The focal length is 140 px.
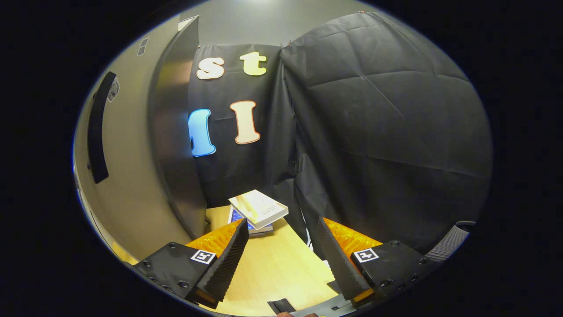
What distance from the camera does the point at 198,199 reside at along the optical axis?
18.28 inches

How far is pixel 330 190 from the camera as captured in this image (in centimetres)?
77.4

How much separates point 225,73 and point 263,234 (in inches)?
42.74

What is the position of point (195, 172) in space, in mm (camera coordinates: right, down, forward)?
(-367, 50, 515)

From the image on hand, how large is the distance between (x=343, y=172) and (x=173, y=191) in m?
0.692

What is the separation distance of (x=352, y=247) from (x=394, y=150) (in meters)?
0.485

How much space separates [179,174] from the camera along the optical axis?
33.6 cm

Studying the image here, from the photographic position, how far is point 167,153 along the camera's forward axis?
10.64 inches

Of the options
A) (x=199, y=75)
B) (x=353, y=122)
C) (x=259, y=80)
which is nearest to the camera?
(x=353, y=122)

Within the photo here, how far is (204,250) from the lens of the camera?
7.3 cm

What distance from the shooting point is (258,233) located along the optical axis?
513 millimetres

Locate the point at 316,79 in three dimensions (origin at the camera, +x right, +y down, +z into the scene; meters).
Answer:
(0.181, -0.488, 0.605)

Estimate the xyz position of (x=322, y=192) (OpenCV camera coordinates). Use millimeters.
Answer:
(256, 216, 840)

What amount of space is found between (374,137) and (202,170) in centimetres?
87.5

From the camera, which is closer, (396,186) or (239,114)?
(396,186)

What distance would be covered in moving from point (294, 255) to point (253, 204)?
0.319 m

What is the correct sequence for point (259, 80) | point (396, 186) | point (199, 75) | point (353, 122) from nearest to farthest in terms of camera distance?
point (396, 186) < point (353, 122) < point (199, 75) < point (259, 80)

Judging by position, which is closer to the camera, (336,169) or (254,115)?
(336,169)

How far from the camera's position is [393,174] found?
16.24 inches

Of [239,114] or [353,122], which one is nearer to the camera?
[353,122]

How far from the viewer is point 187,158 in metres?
0.437

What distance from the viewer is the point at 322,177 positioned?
2.693 feet

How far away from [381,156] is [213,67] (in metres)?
1.101
